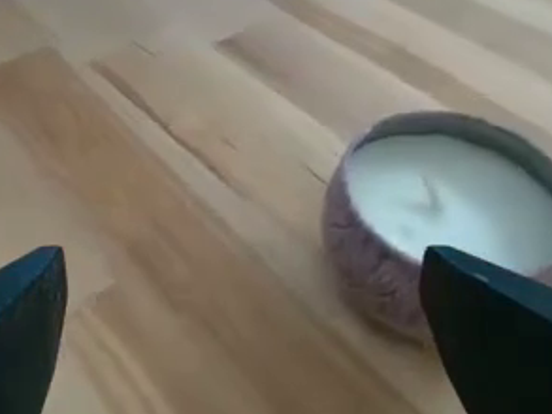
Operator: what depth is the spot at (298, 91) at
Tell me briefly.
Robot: Estimated at 23.9cm.
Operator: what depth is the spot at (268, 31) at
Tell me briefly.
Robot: Estimated at 26.5cm.
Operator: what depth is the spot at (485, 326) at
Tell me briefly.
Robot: Estimated at 9.3cm.
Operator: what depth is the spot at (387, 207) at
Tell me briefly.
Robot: Estimated at 16.3cm.
